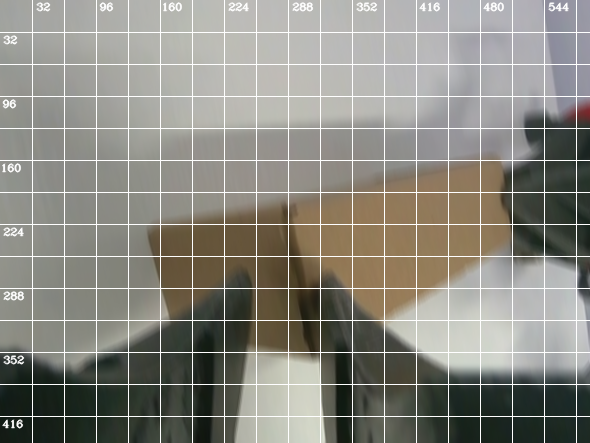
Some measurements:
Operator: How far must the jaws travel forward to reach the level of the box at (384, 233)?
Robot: 2.8 cm
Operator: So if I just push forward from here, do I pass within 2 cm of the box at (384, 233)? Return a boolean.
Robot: false
